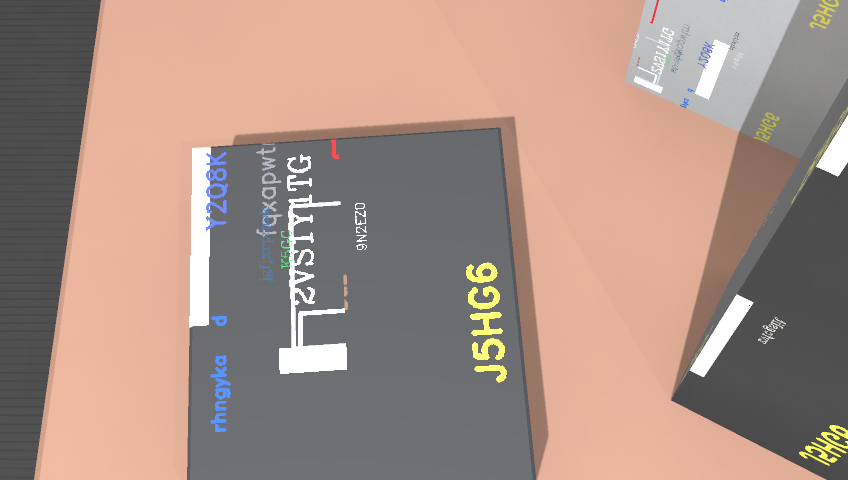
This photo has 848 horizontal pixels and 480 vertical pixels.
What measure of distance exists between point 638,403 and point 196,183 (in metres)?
0.116

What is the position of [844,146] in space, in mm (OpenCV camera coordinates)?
(57, -13, 160)

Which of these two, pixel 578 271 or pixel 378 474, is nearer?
pixel 378 474

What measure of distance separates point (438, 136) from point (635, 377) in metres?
0.074

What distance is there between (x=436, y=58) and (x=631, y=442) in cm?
11.5

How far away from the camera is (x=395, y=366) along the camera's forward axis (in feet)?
0.834

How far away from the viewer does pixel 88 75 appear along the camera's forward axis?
1274 mm

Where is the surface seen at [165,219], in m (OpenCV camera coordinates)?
(-0.066, -0.005, 0.302)

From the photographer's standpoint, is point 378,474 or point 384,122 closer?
point 378,474

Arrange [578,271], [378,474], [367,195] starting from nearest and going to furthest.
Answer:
1. [378,474]
2. [367,195]
3. [578,271]

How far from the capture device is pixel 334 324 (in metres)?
0.258

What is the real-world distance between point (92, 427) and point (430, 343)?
87mm

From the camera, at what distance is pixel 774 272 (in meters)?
0.200

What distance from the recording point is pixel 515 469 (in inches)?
9.64

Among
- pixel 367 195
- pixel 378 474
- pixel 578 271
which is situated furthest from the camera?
pixel 578 271

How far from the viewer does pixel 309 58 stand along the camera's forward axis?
32.0 cm

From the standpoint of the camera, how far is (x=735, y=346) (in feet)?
0.769

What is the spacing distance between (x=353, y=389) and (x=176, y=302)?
64 mm

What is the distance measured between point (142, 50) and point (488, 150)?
0.354 ft

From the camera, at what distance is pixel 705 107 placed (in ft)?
1.002

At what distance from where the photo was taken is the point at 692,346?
28.5cm

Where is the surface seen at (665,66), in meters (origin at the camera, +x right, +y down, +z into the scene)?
(0.061, -0.044, 0.299)
